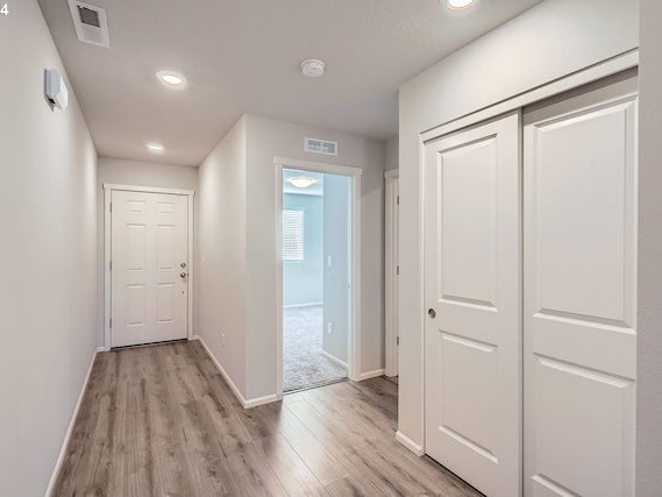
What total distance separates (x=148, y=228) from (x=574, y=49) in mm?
4837

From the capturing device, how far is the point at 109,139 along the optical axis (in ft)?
11.6

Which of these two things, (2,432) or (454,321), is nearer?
(2,432)

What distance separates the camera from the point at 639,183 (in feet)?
2.27

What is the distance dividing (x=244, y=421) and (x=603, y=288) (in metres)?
2.48

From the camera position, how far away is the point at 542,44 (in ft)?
4.98

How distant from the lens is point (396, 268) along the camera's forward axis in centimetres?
347

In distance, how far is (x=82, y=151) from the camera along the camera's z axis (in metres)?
2.87

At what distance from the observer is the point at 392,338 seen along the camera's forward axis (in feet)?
11.5

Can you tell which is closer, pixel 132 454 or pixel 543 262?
pixel 543 262

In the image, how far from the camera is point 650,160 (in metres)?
0.68

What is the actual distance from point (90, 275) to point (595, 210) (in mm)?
4202

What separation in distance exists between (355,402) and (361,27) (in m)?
2.78

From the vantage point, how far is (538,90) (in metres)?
1.55

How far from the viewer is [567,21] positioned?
143cm

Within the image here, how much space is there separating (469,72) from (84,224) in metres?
3.34

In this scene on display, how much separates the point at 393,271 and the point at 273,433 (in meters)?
1.89

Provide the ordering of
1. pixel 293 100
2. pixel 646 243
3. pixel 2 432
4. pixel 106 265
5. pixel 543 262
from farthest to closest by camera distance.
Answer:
pixel 106 265, pixel 293 100, pixel 543 262, pixel 2 432, pixel 646 243

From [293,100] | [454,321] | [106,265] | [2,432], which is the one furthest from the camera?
[106,265]

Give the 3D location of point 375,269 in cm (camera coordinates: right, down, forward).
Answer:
(47, 22, 347)

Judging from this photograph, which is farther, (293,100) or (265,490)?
(293,100)

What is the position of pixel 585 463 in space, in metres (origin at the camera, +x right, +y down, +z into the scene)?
(1.10, 0.93, 1.42)

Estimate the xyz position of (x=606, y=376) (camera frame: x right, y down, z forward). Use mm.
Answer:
(1138, 529, 1361)
